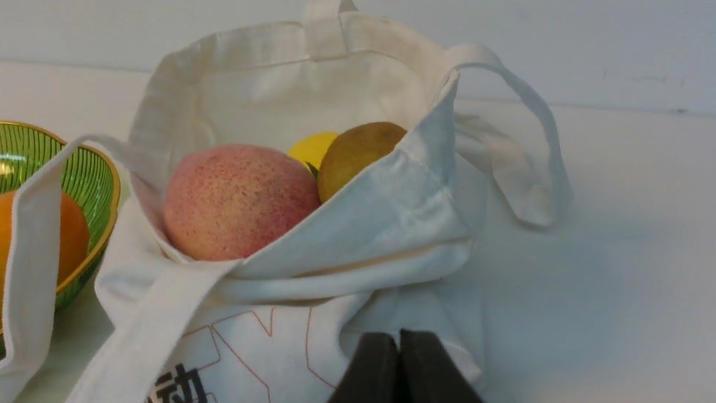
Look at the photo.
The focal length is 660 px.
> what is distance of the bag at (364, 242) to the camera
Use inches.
10.3 inches
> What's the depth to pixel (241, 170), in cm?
30.0 centimeters
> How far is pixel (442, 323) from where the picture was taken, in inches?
11.9 inches
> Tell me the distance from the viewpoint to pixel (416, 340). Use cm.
11.0 centimeters
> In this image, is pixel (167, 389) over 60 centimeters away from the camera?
nope
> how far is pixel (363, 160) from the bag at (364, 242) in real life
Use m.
0.050 meters
